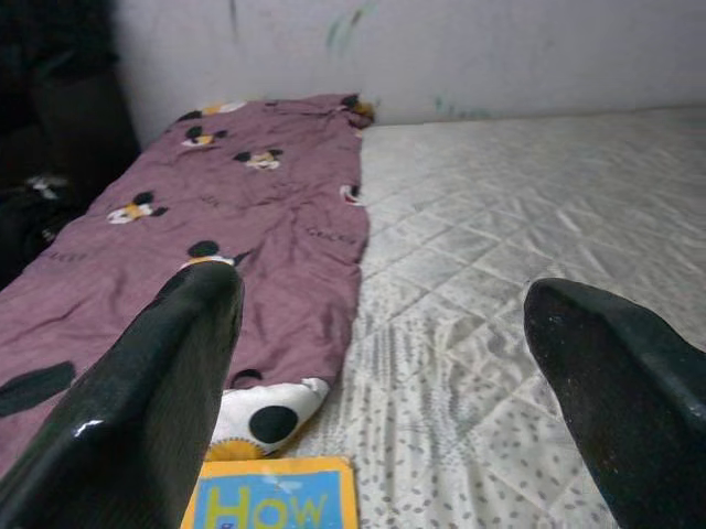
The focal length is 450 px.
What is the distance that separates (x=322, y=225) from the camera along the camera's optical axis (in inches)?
32.78

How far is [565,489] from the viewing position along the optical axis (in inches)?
16.14

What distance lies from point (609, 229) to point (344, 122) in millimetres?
761

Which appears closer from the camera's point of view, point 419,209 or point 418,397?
point 418,397

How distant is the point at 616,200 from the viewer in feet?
2.87

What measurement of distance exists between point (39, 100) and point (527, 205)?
3.581ft

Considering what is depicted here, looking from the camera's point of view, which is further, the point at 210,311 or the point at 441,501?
the point at 441,501

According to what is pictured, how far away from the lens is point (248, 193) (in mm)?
958

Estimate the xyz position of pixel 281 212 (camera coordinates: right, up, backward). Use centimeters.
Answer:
(-14.6, 9.9, -87.3)

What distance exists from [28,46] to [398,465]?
44.70 inches

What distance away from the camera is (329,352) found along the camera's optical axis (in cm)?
53.6

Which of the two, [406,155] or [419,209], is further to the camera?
[406,155]

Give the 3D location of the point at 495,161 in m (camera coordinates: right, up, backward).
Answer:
(0.326, 0.242, -1.073)

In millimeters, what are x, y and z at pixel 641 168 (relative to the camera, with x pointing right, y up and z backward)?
(619, 209, -987)

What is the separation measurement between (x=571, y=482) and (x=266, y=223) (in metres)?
0.63

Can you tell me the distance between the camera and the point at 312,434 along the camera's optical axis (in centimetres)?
48.3

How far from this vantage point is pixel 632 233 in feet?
2.53

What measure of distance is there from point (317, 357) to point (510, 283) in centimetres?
32.1

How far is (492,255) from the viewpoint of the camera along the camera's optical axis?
741mm

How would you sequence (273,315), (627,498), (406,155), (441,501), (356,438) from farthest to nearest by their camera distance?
(406,155)
(273,315)
(356,438)
(441,501)
(627,498)

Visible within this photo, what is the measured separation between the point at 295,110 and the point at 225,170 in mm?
353

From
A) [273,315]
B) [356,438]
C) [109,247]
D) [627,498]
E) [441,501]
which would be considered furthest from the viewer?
[109,247]

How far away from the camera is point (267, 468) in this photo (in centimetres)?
43.1
